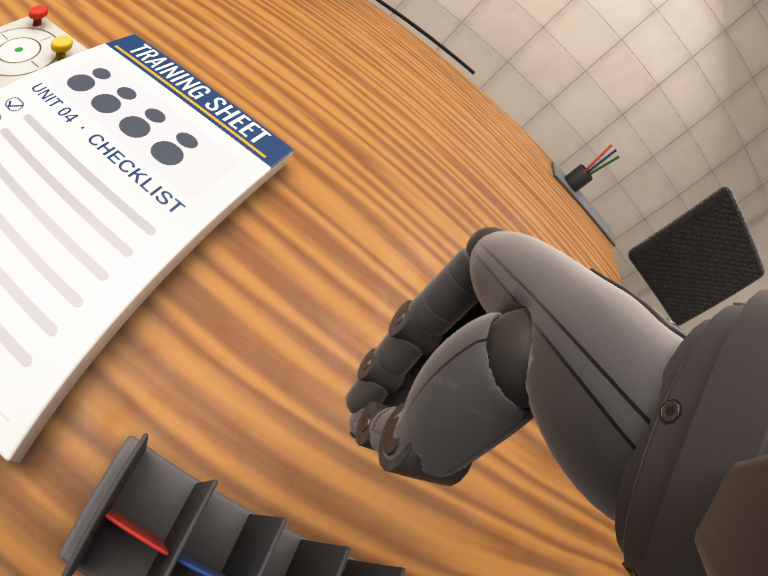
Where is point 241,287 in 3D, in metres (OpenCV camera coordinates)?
(-0.130, 0.000, 0.337)

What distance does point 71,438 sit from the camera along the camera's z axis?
19.2cm

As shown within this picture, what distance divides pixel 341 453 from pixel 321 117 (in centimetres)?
47.1

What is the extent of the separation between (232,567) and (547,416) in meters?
0.239

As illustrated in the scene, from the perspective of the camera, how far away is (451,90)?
100.3cm

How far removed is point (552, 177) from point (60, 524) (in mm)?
1380

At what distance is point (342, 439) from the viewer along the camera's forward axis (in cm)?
32.2

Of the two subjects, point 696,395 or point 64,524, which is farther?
point 64,524

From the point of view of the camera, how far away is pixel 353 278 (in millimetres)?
425

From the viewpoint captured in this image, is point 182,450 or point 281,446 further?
point 281,446

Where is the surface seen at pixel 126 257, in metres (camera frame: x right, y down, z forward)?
(-0.201, -0.024, 0.254)

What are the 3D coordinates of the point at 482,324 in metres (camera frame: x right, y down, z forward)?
(0.024, 0.009, 0.090)

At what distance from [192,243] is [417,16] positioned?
204.7 cm

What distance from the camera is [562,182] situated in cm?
118.0

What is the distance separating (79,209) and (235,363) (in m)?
0.187

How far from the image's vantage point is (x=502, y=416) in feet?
0.275

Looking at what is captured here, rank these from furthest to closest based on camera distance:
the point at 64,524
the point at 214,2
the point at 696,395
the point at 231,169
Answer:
the point at 214,2, the point at 231,169, the point at 64,524, the point at 696,395

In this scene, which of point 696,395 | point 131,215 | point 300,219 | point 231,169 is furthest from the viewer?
point 300,219

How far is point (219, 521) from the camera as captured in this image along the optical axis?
0.222 m

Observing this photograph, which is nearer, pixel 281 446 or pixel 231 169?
pixel 281 446

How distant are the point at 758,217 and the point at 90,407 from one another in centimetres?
311.9

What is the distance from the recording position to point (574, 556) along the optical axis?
40.5cm

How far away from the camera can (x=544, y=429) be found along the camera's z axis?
0.068m
